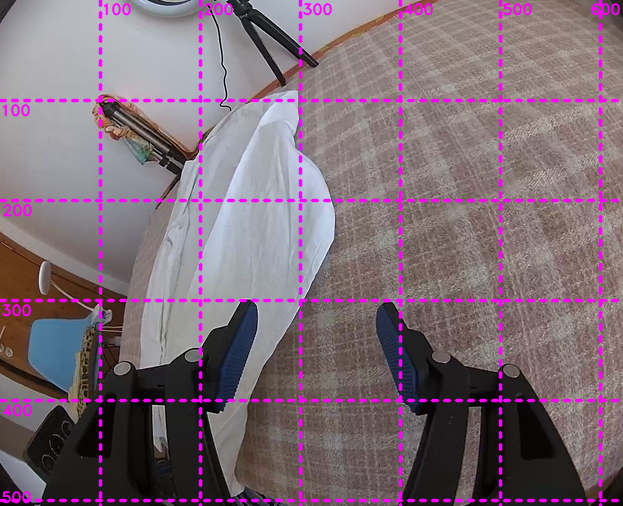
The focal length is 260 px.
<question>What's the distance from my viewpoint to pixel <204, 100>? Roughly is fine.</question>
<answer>About 48 cm.</answer>
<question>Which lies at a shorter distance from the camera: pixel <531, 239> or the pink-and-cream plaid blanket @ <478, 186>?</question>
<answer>Pixel <531, 239>.</answer>
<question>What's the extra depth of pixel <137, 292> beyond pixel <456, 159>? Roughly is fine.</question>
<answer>About 37 cm.</answer>
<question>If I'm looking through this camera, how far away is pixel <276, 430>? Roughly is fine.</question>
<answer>About 14 cm.</answer>
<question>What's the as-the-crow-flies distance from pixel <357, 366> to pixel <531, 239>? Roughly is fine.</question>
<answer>About 11 cm.</answer>
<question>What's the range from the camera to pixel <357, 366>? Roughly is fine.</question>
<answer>About 13 cm.</answer>
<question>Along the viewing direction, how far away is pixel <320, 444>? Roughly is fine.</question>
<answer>About 12 cm.</answer>
